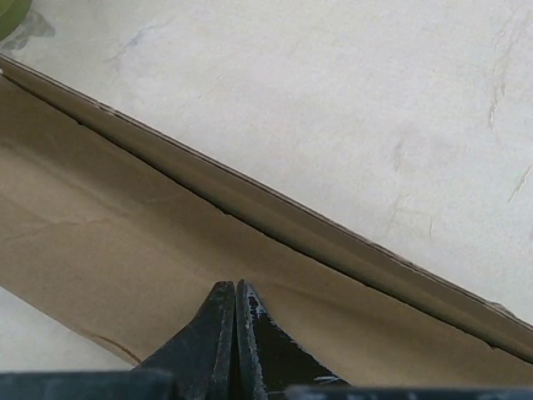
the box at (x=105, y=222) distance from viewpoint:
156 millimetres
L/R of the box at (x=105, y=222) w.r.t. gripper:
left
